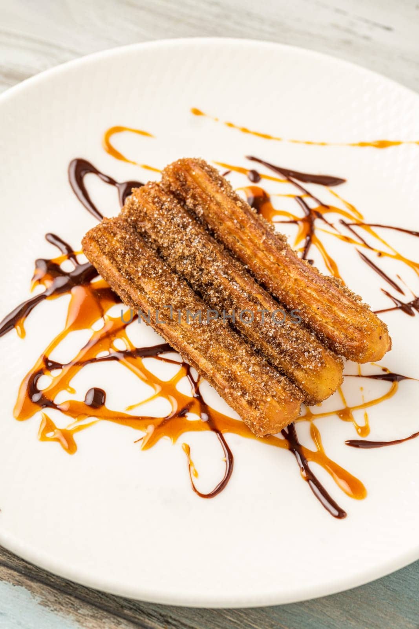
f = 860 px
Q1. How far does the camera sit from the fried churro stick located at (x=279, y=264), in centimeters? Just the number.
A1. 37.0

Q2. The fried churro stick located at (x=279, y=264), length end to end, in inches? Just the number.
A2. 4.8

